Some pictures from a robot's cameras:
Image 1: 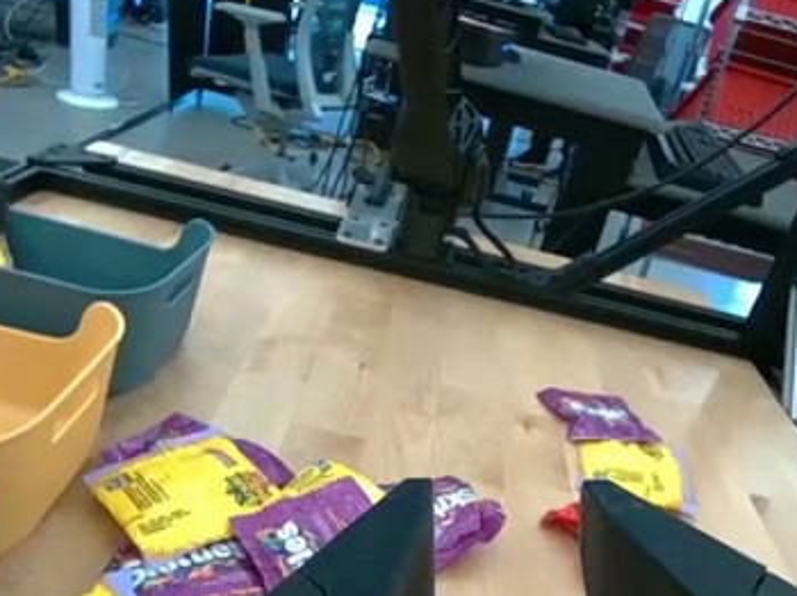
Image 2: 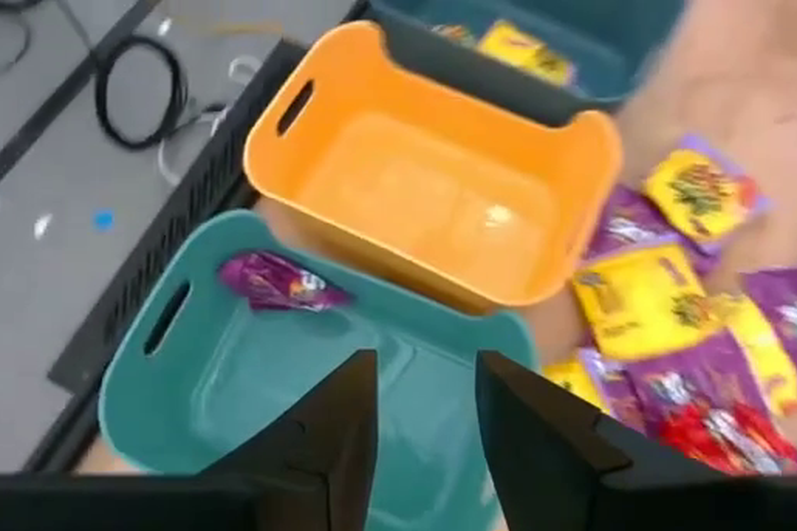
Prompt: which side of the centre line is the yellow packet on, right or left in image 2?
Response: Right

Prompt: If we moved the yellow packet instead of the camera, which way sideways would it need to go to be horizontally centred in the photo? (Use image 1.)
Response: Right

